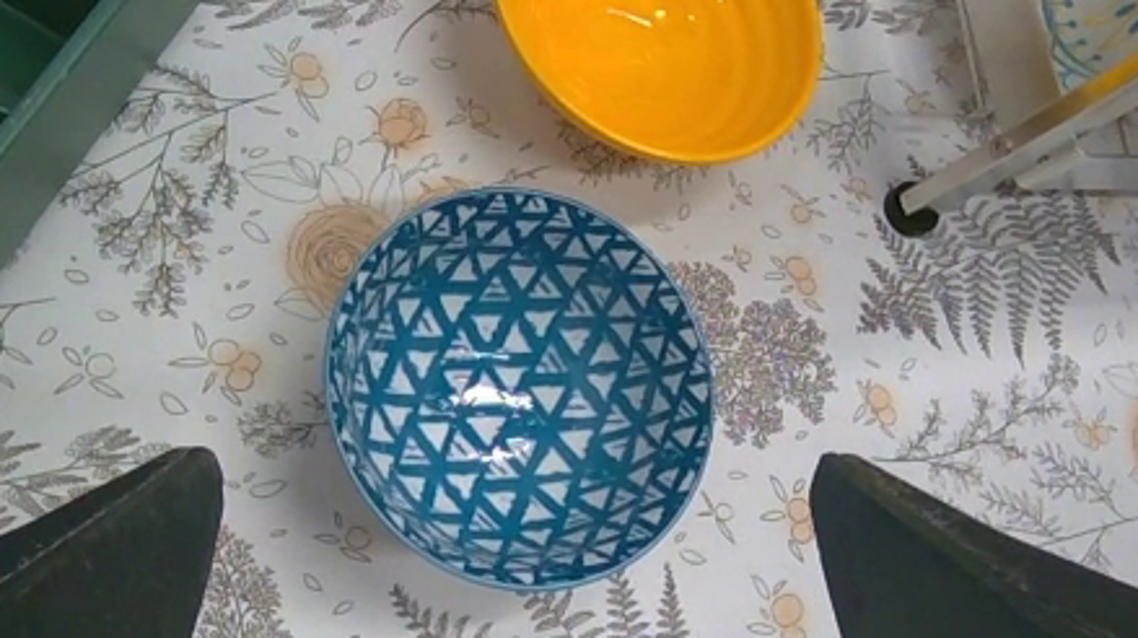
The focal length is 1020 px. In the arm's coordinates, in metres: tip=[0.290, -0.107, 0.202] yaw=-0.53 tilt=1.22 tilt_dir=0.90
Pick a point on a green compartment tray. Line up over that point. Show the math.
Green compartment tray: at (55, 107)
Spot straight below the gripper: (313, 585)
Offset right in the picture ≈ -0.084 m
Offset up in the picture ≈ 0.108 m
Picture right, in the arm's axes = (cos(yaw), sin(yaw)) = (cos(-0.53), sin(-0.53)) = (0.863, -0.506)
Picture up, in the arm's axes = (-sin(yaw), cos(yaw)) = (0.506, 0.863)
Move = offset right × picture right + offset up × picture up = -0.084 × (0.863, -0.506) + 0.108 × (0.506, 0.863) = (-0.018, 0.136) m
Goal = tip + move = (0.290, -0.107) + (-0.018, 0.136) = (0.272, 0.029) m
Length of the move = √((-0.018)² + 0.136²) = 0.137 m
Lined up to begin with (within 0.02 m)? 0.137 ≥ 0.02, so no
